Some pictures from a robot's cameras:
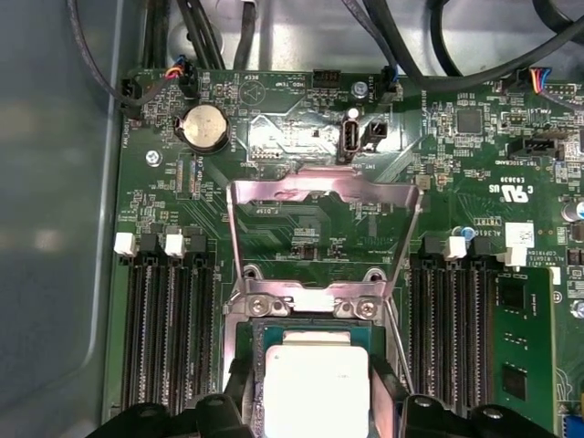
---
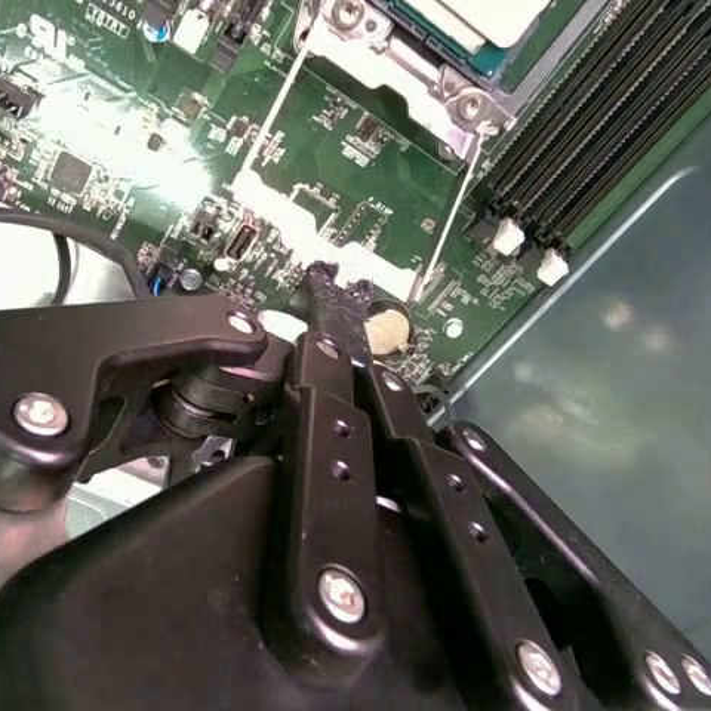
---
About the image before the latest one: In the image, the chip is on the right.
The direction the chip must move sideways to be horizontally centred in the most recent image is right.
